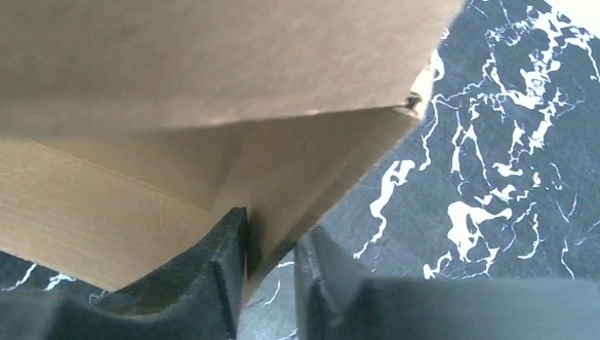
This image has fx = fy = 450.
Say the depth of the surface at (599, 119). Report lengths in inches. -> I'd estimate 14.8 inches.
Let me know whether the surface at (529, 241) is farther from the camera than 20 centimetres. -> yes
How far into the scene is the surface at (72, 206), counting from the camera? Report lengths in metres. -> Roughly 0.197 metres.
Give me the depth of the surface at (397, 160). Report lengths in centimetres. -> Maybe 29.5 centimetres.
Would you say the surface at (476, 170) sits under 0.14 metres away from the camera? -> no
